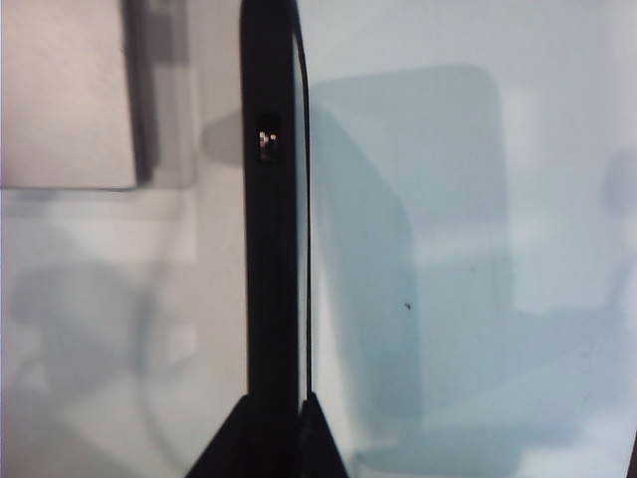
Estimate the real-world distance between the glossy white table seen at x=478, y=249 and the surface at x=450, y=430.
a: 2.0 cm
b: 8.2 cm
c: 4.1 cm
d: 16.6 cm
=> b
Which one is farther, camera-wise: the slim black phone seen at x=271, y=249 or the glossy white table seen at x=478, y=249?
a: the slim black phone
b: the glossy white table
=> b
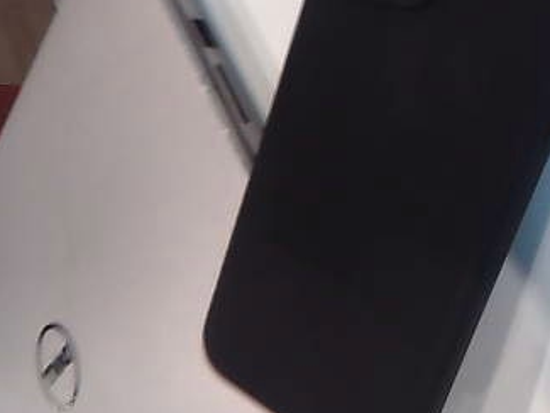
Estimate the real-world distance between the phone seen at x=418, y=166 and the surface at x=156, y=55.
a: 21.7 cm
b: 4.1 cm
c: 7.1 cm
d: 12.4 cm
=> d
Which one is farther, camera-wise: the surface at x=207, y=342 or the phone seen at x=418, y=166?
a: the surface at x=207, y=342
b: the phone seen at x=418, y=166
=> a
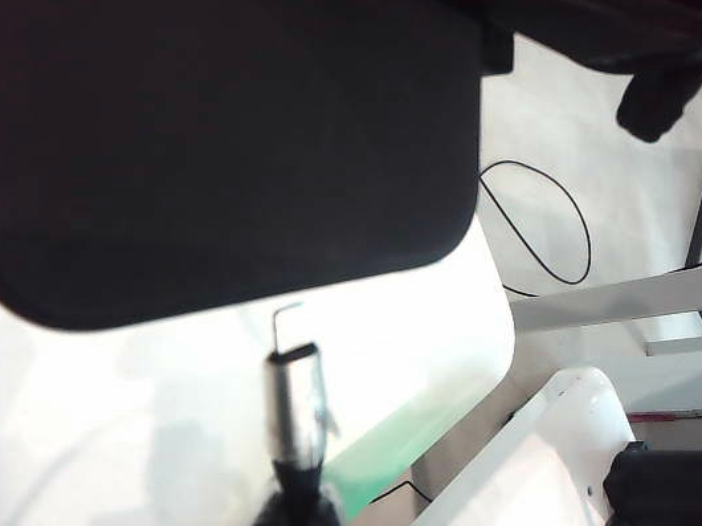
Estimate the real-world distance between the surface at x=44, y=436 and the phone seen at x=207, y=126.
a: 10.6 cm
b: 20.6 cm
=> b
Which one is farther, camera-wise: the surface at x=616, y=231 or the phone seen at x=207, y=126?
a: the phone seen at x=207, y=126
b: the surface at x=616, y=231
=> b
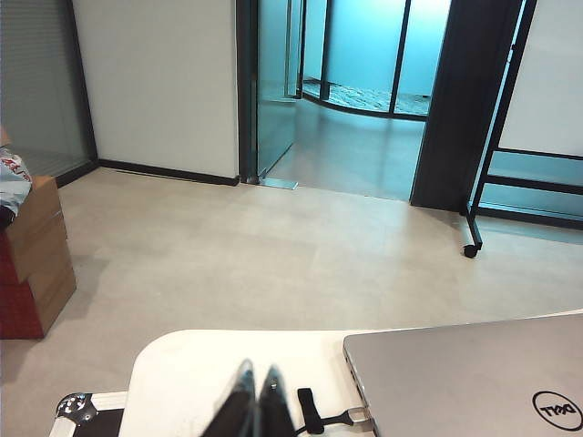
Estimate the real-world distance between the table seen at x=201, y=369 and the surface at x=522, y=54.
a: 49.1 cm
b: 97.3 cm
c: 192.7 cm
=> c
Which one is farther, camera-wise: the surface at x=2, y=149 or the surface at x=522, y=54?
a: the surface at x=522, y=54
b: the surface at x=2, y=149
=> a
